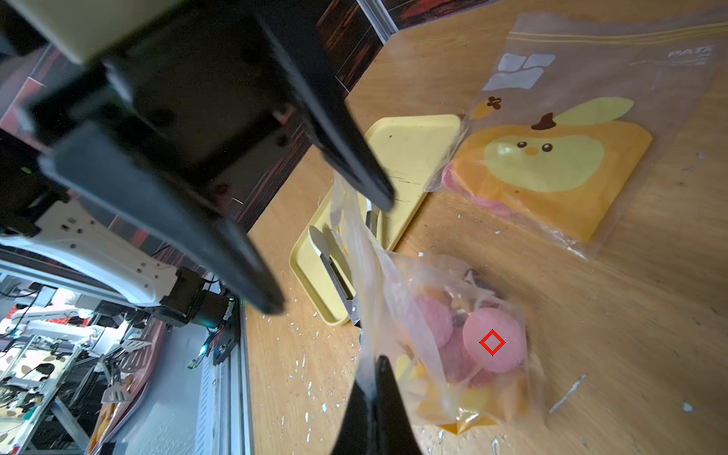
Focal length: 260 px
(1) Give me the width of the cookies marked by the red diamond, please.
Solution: ~0.042 metres
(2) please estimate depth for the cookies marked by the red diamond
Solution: ~0.176 metres
